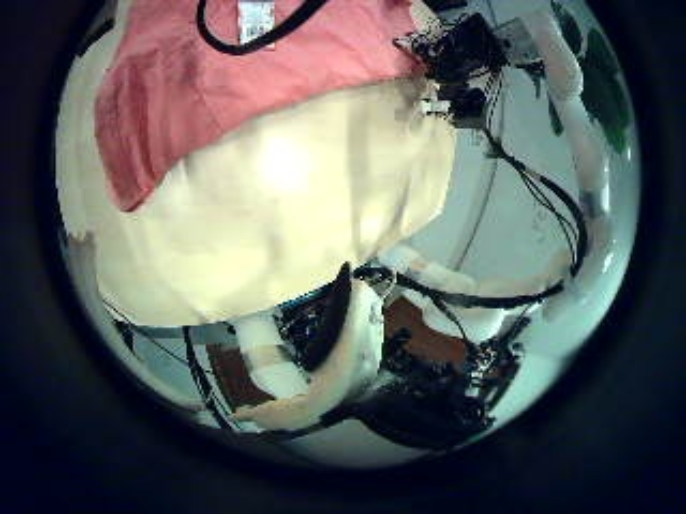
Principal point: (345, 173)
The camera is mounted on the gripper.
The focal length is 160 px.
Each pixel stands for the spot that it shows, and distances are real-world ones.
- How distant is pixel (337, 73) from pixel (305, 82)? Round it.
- ~6 cm
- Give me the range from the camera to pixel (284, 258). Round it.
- ~25 cm
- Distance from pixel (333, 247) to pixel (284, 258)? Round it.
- ~10 cm
